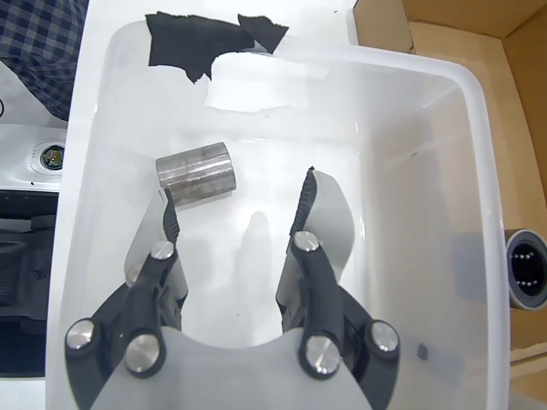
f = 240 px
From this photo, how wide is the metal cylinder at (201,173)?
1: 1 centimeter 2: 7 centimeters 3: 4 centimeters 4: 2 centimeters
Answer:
3
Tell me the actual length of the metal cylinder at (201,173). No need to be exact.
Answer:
5 centimeters
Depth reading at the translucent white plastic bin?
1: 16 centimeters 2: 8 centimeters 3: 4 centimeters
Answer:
1
